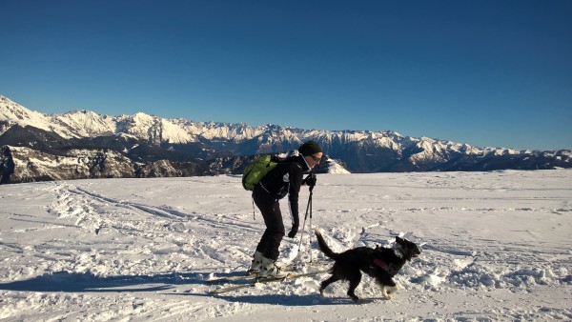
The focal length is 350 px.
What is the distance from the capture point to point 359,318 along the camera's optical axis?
17.3ft

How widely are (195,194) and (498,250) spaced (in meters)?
16.2

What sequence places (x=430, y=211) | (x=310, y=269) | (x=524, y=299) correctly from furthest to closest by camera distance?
1. (x=430, y=211)
2. (x=310, y=269)
3. (x=524, y=299)

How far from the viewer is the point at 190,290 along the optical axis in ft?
21.0

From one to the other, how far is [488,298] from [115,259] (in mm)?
8019

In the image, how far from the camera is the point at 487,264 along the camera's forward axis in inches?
309

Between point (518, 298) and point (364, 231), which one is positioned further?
point (364, 231)

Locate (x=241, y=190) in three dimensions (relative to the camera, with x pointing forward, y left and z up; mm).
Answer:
(22984, 2948, -1934)

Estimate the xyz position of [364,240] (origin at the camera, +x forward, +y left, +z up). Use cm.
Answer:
(1053, -240, -243)

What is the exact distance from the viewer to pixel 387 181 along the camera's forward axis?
1083 inches

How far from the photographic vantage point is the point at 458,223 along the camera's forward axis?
12.4 m

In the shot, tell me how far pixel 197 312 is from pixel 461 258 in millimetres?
6335

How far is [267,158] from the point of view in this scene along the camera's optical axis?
635 centimetres

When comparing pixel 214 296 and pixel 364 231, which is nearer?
pixel 214 296

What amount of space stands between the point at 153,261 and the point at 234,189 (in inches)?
596

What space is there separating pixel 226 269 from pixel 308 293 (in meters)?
2.33

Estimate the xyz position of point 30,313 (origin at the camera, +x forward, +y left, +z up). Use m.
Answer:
(5.36, 3.97, -2.37)

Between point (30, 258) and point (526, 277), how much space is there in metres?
11.2

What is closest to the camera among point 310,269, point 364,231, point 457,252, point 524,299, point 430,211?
point 524,299

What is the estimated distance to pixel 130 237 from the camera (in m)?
10.9

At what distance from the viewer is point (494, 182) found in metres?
25.6

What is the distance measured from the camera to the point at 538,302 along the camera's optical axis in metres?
5.69

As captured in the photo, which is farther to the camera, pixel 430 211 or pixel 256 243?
pixel 430 211
